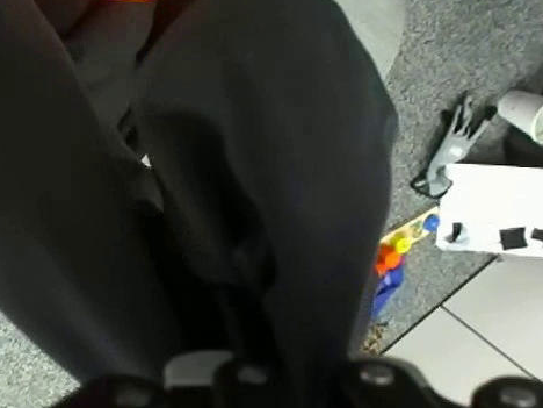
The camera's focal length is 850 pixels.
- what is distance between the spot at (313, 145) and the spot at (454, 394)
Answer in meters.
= 1.77
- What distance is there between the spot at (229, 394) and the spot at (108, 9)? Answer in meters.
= 0.39
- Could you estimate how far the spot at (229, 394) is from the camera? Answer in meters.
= 0.12
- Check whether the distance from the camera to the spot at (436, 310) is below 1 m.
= no
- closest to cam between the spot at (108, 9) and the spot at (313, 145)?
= spot at (313, 145)
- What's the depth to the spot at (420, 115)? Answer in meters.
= 1.74
